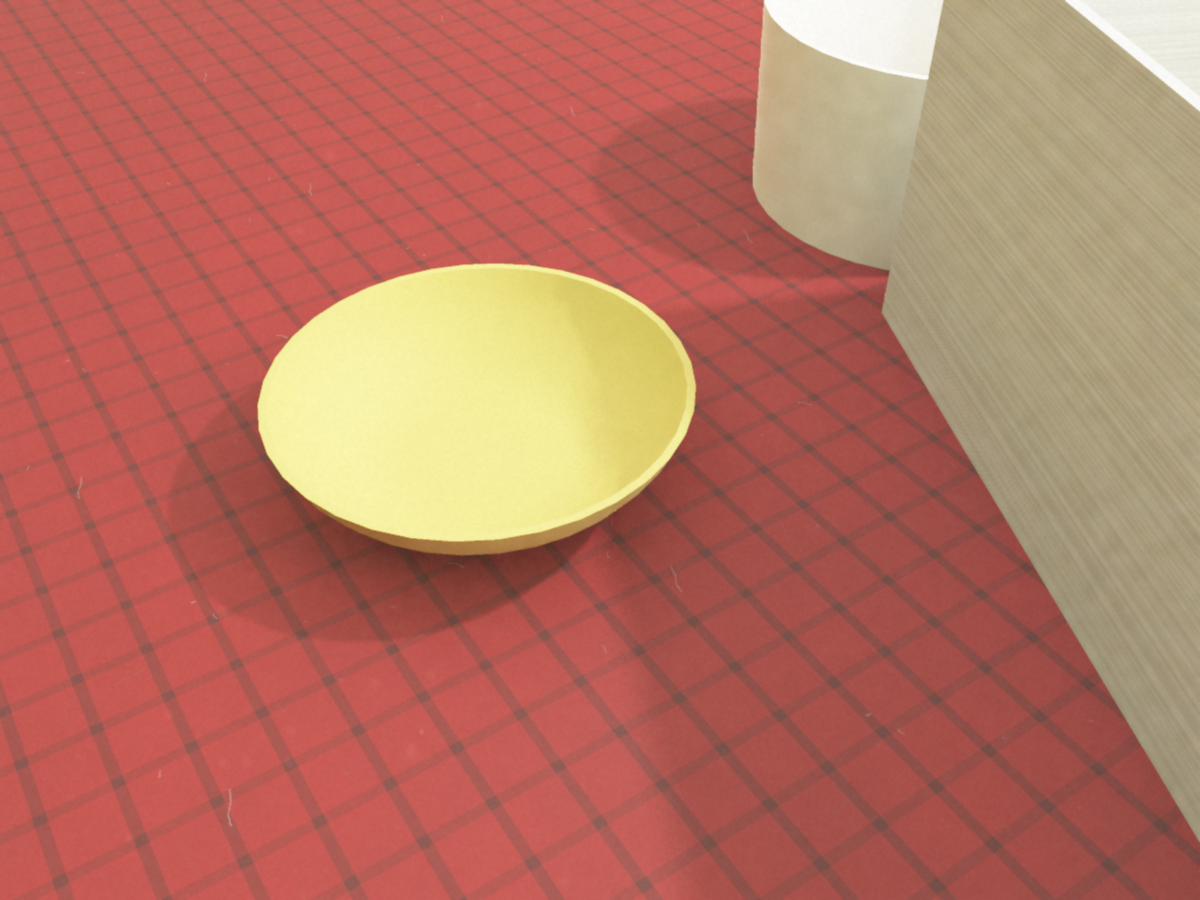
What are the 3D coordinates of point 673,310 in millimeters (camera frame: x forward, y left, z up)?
(522, -33, 63)

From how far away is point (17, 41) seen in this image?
741 mm

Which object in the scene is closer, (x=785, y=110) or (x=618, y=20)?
(x=785, y=110)

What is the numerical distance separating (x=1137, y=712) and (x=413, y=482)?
25.6cm

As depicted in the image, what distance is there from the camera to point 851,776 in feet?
1.134

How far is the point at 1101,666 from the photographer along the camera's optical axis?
0.371 m

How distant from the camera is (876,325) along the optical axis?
514 millimetres

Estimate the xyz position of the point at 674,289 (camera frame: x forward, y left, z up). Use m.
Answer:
(0.534, -0.034, 0.074)

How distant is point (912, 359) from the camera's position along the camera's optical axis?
0.493m

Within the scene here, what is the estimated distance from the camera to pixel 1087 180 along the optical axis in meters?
0.348

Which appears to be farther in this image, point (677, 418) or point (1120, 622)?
point (677, 418)

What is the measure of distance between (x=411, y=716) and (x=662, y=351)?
0.168m

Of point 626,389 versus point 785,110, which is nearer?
point 626,389

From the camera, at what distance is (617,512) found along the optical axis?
0.428m

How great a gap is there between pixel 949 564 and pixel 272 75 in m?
0.511

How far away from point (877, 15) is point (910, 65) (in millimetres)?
36

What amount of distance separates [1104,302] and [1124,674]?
114mm

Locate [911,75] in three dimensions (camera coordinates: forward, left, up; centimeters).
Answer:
(48.3, -12.9, 15.6)

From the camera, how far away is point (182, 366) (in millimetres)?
492

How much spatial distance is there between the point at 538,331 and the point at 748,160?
209 millimetres

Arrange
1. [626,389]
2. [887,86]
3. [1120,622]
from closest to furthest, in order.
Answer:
[1120,622] < [626,389] < [887,86]

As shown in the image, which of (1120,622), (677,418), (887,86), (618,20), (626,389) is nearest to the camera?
(1120,622)

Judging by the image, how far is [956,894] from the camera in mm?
318
